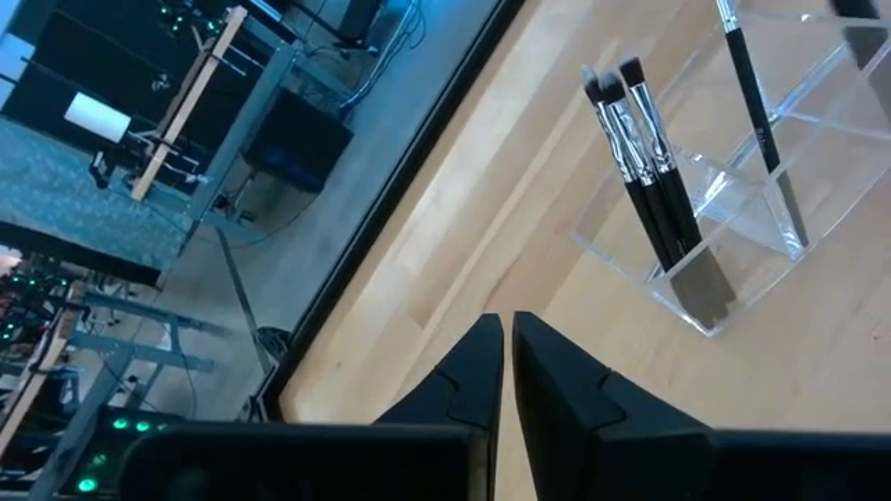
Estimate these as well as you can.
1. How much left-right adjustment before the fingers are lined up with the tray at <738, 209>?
Estimate: 14.5 cm to the right.
